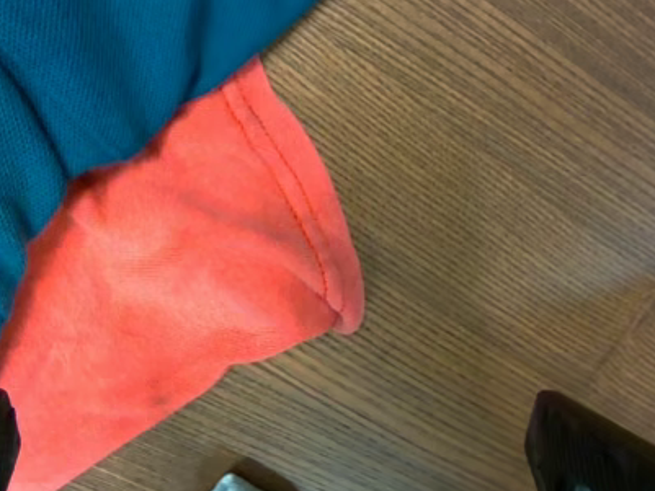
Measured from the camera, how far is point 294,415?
0.182 metres

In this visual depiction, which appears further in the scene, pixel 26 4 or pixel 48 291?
pixel 48 291

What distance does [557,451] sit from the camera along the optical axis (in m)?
0.091

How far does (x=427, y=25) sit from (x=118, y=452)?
0.553ft

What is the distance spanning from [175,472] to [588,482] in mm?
136

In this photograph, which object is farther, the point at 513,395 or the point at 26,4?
the point at 513,395

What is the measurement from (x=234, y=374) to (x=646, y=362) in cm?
15.5

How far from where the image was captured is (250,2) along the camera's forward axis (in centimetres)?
14.1

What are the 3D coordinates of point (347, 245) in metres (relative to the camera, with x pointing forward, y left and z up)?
(0.156, -0.005, 0.000)

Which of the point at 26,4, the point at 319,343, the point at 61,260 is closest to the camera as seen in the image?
the point at 26,4

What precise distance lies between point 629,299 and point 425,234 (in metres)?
0.084

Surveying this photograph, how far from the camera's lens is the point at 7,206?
0.123 m

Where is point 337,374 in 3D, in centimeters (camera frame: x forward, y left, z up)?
(18.2, -0.3, -4.4)

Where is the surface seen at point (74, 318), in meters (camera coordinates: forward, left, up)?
(0.154, 0.076, -0.022)

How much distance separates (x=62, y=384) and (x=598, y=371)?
0.188 meters

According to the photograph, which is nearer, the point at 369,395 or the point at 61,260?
the point at 61,260

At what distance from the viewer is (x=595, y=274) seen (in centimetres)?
19.7

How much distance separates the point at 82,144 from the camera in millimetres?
129

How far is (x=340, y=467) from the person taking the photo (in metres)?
0.191

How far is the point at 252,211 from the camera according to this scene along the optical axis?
0.507ft

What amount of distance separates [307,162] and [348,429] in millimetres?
96

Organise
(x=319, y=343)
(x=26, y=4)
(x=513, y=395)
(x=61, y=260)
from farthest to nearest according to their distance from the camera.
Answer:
(x=513, y=395)
(x=319, y=343)
(x=61, y=260)
(x=26, y=4)

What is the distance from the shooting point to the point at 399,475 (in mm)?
197
